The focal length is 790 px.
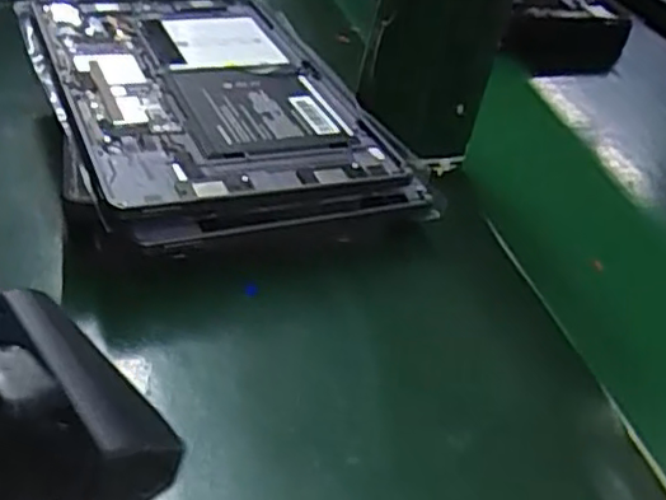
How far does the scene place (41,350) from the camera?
0.21m

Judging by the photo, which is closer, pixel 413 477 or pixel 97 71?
pixel 413 477

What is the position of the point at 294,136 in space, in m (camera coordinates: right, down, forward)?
(-0.022, -0.064, 0.446)

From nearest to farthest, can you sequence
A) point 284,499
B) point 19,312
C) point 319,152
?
point 19,312
point 284,499
point 319,152

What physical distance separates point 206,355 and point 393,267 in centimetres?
11.6

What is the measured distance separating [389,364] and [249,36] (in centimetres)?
27.0

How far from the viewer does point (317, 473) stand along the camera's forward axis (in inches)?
12.91

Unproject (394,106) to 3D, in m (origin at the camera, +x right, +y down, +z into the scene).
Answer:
(0.036, -0.086, 0.478)

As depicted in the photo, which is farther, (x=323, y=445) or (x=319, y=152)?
(x=319, y=152)

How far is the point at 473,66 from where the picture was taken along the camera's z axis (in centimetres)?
46.1

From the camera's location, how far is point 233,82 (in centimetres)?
48.7

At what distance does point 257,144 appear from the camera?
432 mm

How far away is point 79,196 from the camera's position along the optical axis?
376 mm

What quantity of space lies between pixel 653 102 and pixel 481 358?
425mm

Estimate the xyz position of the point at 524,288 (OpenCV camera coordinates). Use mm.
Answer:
(99, 19, 439)

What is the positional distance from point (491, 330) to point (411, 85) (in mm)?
154

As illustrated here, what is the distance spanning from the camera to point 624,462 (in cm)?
35.7

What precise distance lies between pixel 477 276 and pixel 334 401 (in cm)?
12.1

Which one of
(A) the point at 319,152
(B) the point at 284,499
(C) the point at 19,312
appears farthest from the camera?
(A) the point at 319,152

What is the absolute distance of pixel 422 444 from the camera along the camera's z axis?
0.35 metres

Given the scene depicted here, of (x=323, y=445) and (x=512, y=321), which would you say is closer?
(x=323, y=445)

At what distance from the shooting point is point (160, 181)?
15.14 inches

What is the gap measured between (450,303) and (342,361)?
0.07 metres
